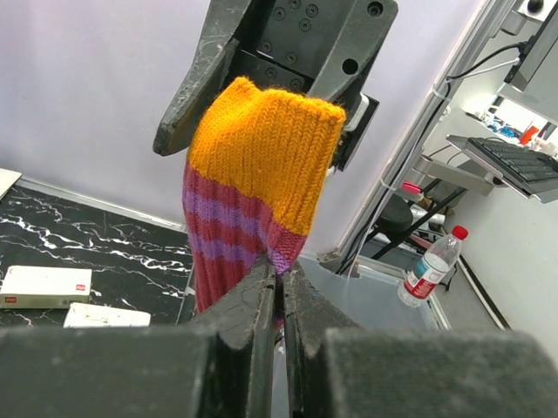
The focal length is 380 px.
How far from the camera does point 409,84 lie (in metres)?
0.725

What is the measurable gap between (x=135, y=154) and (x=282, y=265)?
74.6 cm

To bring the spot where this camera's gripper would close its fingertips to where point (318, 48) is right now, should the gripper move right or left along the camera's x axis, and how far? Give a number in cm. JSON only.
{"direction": "right", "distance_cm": 2.2}

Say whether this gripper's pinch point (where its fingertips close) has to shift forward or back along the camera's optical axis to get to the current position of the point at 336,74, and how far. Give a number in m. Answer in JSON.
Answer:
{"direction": "forward", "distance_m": 0.029}

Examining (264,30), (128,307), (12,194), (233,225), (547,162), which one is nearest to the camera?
(233,225)

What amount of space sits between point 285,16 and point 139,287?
56.4cm

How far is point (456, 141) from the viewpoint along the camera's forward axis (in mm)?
677

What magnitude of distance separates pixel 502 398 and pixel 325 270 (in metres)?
0.881

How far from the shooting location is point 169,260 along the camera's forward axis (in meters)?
0.732

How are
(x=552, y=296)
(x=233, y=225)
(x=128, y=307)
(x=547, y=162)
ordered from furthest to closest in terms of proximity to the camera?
(x=552, y=296), (x=547, y=162), (x=128, y=307), (x=233, y=225)

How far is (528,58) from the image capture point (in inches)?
19.86

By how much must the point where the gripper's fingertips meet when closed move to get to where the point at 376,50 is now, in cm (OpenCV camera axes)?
(4.8, -9.7, 3.4)

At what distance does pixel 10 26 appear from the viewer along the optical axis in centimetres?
66.4

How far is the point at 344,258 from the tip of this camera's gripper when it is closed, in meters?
0.779

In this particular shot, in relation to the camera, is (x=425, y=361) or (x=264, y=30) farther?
(x=264, y=30)

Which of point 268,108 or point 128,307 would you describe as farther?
point 128,307

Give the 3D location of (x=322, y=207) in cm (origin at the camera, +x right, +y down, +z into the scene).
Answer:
(10.1, -0.3, 87.5)

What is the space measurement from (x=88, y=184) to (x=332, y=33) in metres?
0.765

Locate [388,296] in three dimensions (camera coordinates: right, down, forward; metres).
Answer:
(0.264, 0.211, 0.901)

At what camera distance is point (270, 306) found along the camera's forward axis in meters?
0.091

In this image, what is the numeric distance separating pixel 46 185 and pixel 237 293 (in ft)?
2.731

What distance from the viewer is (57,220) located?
0.709 metres

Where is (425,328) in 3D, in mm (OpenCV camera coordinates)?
(334, 274, 849)

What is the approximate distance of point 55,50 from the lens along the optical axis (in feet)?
2.236

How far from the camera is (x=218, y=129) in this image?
13.1cm

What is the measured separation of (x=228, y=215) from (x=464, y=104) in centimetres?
391.8

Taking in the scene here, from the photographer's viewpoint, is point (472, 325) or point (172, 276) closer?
point (172, 276)
